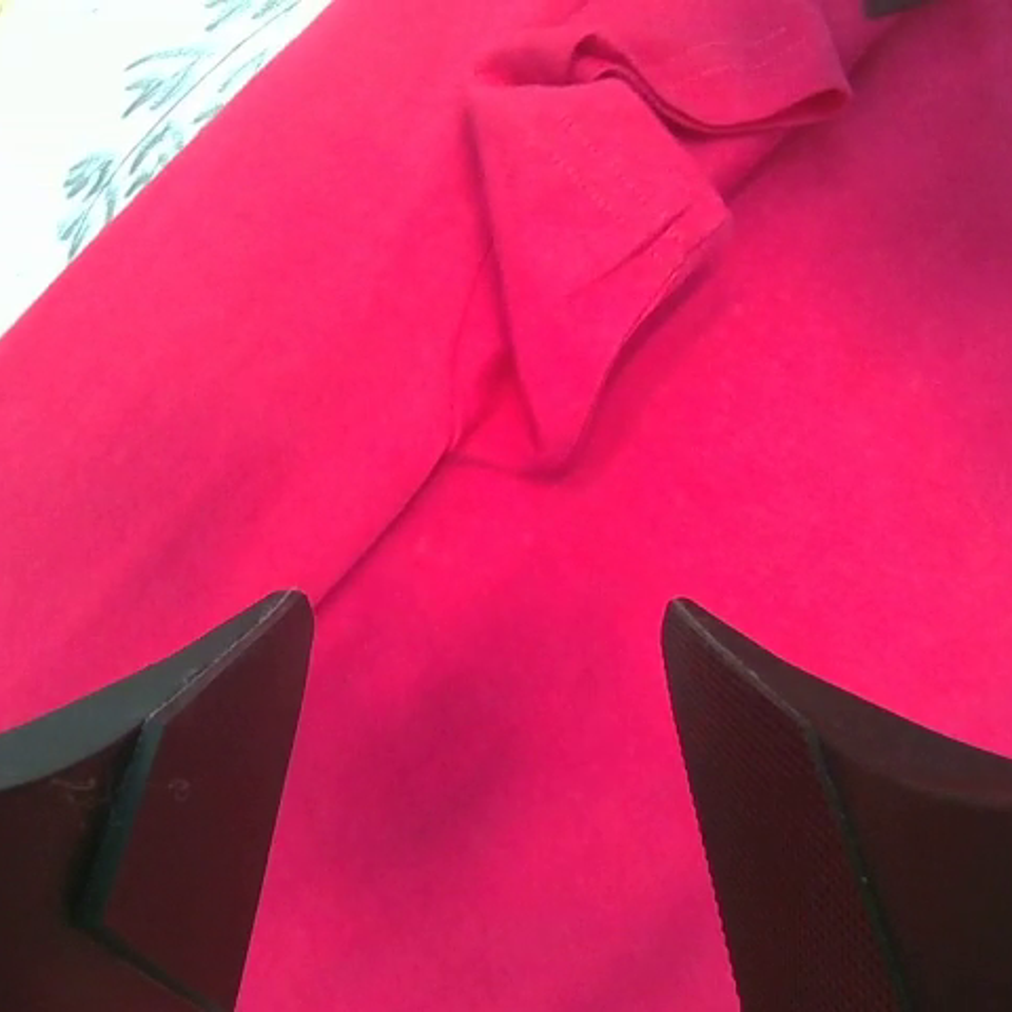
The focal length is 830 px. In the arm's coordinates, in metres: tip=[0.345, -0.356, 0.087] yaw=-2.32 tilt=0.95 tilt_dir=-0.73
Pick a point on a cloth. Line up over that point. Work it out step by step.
Cloth: pixel (876, 433)
Going straight down, the gripper lands at: (492, 602)
Gap right in the image ≈ 0.100 m
Gap up in the image ≈ 0.044 m
Image right, in the arm's axes = (cos(yaw), sin(yaw)) = (cos(-2.32), sin(-2.32)) = (-0.681, -0.732)
Image up, in the arm's axes = (-sin(yaw), cos(yaw)) = (0.732, -0.681)
Move = gap right × image right + gap up × image up = 0.100 × (-0.681, -0.732) + 0.044 × (0.732, -0.681) = (-0.036, -0.103) m
New position = tip + move = (0.345, -0.356) + (-0.036, -0.103) = (0.309, -0.459) m
Length of the move = √((-0.036)² + (-0.103)²) = 0.109 m
Lined up already (within 0.02 m)? 0.109 ≥ 0.02, so no
